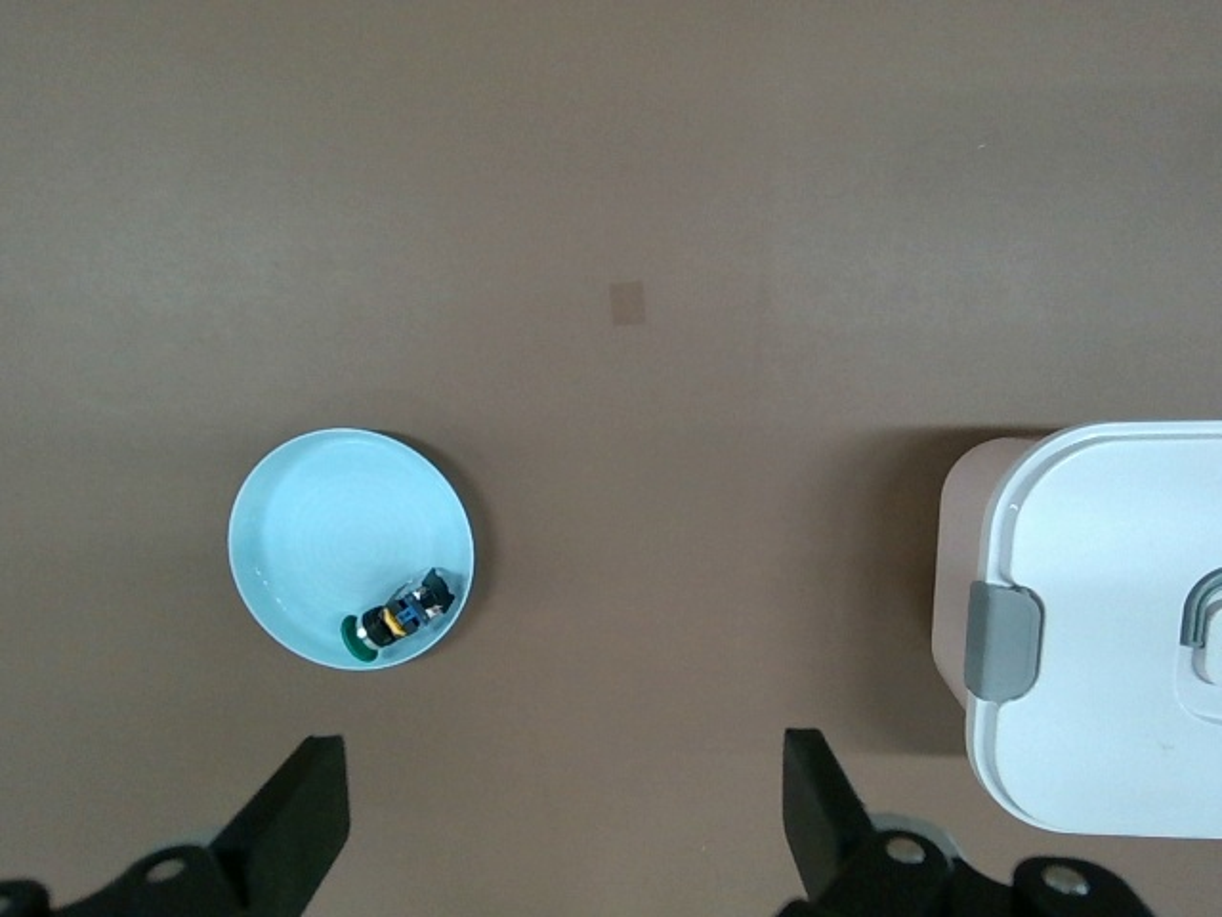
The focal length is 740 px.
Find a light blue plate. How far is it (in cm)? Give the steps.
Location: (346, 514)
Edges: (230, 549), (472, 549)
Apparent size = 472 - 230 = 242 px
Actual size ~ 18.3 cm
Depth = focal length * actual size / apparent size = 740 * 18.3 / 242 = 56.0 cm
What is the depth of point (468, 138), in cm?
51.7
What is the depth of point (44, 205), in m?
0.538
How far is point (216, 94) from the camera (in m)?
0.520
